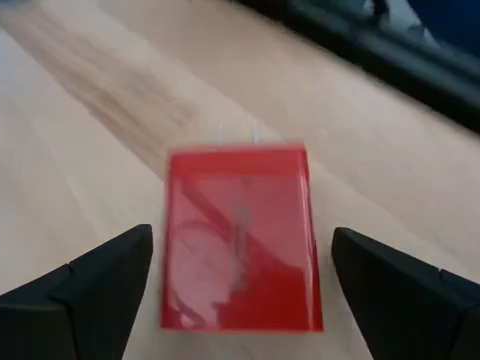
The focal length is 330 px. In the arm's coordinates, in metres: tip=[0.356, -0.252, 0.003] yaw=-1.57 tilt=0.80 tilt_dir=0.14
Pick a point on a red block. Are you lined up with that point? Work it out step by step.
Red block: pixel (240, 238)
Spot straight below the gripper: (240, 239)
Error right in the image ≈ 0.001 m
Error up in the image ≈ -0.004 m
Image right, in the arm's axes = (cos(yaw), sin(yaw)) = (cos(-1.57), sin(-1.57)) = (0.001, -1.000)
Image up, in the arm's axes = (-sin(yaw), cos(yaw)) = (1.000, 0.001)
Move = error right × image right + error up × image up = 0.001 × (0.001, -1.000) + (-0.004) × (1.000, 0.001) = (-0.004, -0.001) m
New position = tip + move = (0.356, -0.252) + (-0.004, -0.001) = (0.352, -0.253) m
Distance to move = √((-0.004)² + (-0.001)²) = 0.004 m
Lined up (within 0.02 m)? 0.004 < 0.02, so yes
